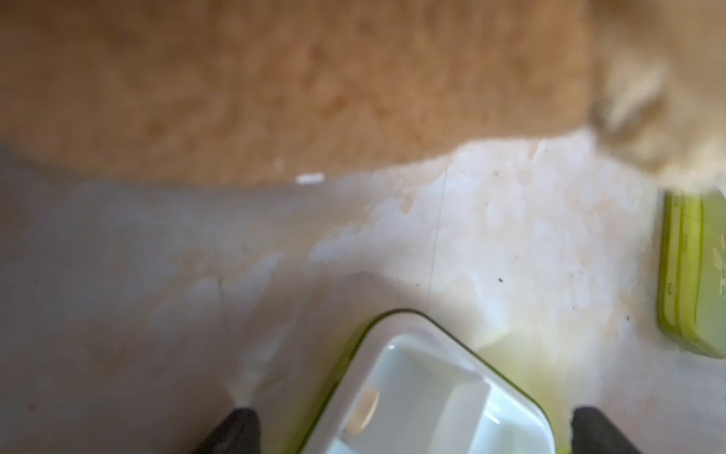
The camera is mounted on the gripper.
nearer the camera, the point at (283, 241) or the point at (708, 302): the point at (283, 241)
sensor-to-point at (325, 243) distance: 11.4 cm
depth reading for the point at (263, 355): 10.5 cm
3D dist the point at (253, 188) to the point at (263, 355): 3.7 cm
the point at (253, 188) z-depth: 10.4 cm
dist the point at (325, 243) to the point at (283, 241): 1.2 cm
